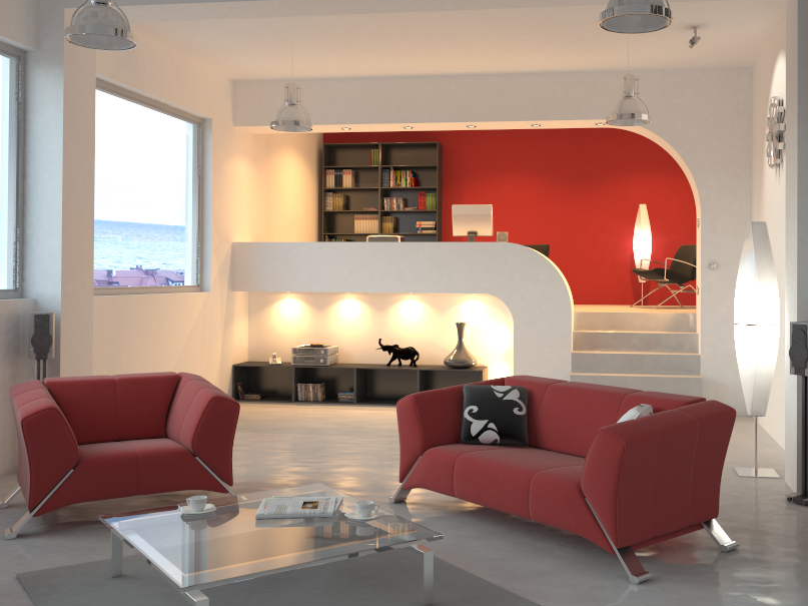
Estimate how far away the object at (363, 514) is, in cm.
399.6
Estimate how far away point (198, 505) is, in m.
4.036
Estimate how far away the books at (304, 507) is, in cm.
411.1
